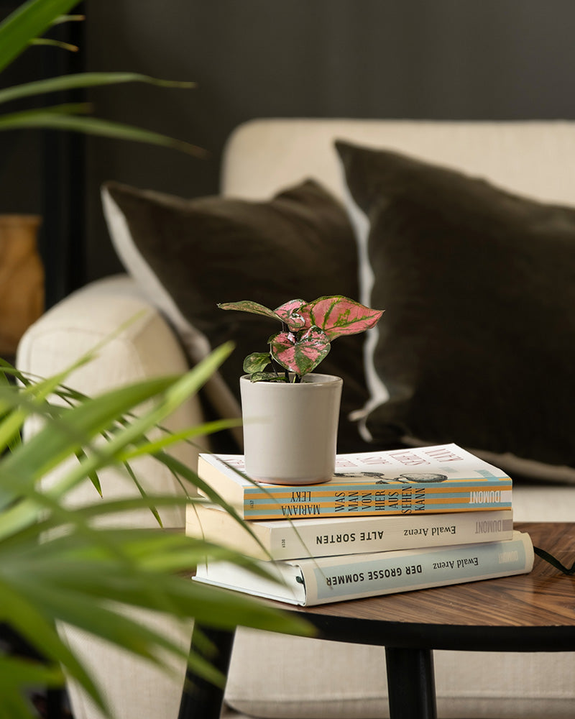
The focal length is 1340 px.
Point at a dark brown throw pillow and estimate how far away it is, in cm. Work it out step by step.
Position in the image: (243, 269)
Endpoints: (103, 195), (361, 336)
Size in the image = sqrt((361 - 103)^2 + (336 - 195)^2) = 294 px
Actual size: about 34.1 cm
Depth = focal length * actual size / size in the image = 1340 * 34.1 / 294 = 155.4 cm
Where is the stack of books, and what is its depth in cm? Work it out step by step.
Position in the image: (364, 525)
Endpoints: (189, 533), (511, 519)
Size in the image = sqrt((511 - 189)^2 + (533 - 519)^2) = 322 px
Actual size: about 23.2 cm
Depth = focal length * actual size / size in the image = 1340 * 23.2 / 322 = 96.5 cm
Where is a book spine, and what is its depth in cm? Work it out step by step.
Position in the image: (376, 500)
Endpoints: (242, 507), (509, 496)
Size in the image = sqrt((509 - 242)^2 + (507 - 496)^2) = 267 px
Actual size: about 19.3 cm
Depth = focal length * actual size / size in the image = 1340 * 19.3 / 267 = 96.9 cm
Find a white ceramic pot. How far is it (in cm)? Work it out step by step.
Position in the image: (290, 428)
Endpoints: (280, 483), (305, 375)
Size in the image = sqrt((305 - 280)^2 + (483 - 375)^2) = 111 px
Actual size: about 8.0 cm
Depth = focal length * actual size / size in the image = 1340 * 8.0 / 111 = 96.6 cm
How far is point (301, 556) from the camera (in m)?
0.935
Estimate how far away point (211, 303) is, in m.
1.510
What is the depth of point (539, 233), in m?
1.590
